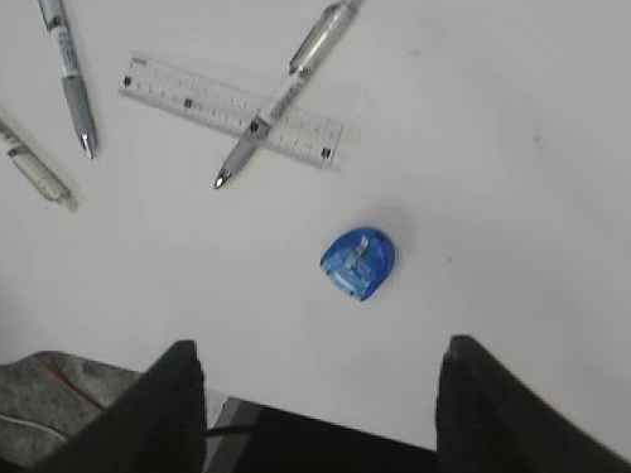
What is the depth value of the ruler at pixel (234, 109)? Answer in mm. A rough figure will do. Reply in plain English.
Estimated at 385mm.
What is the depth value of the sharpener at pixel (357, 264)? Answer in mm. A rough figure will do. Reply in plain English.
Estimated at 354mm.
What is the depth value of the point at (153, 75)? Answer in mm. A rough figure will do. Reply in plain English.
Estimated at 402mm.
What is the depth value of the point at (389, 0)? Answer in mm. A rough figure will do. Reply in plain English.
Estimated at 348mm.
